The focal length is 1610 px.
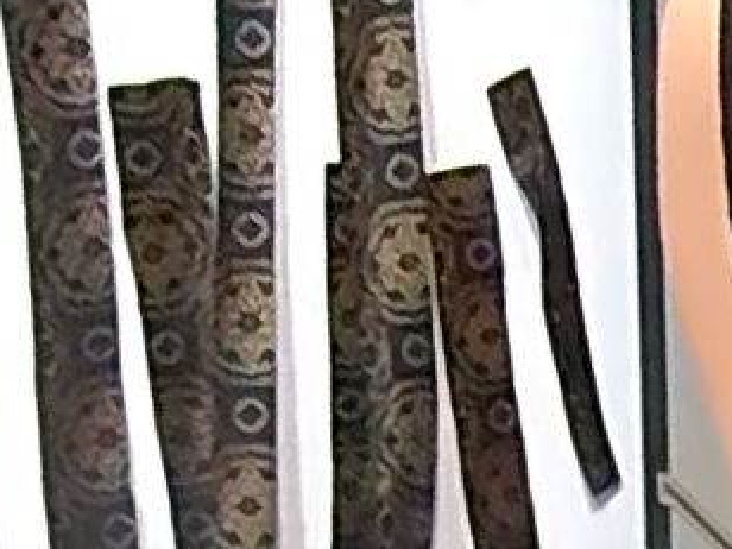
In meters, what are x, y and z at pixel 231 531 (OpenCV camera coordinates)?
(-0.070, 0.134, 0.837)

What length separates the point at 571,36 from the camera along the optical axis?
0.922m

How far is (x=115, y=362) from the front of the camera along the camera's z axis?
32.13 inches

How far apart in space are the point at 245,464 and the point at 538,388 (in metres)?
0.194

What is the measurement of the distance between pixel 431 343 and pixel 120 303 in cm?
17.9

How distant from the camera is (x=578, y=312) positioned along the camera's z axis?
940 millimetres

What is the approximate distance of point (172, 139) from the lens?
0.819 metres

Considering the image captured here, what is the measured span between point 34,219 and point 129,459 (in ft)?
0.433

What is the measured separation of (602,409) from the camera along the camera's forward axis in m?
0.957

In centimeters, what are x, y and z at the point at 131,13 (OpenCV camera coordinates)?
(-11.5, -12.8, 80.6)

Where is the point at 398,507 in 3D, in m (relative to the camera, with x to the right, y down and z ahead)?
(0.018, 0.128, 0.883)

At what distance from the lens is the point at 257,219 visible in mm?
837

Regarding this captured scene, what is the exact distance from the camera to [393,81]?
0.870m

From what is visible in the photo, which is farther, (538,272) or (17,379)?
(538,272)

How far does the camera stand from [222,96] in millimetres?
827

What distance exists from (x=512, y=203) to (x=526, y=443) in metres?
0.140

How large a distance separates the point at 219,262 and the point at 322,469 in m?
0.127

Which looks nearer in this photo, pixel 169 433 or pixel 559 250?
pixel 169 433

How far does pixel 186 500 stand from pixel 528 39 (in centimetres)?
31.9

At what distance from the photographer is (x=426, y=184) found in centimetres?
88.2

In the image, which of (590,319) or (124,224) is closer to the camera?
(124,224)
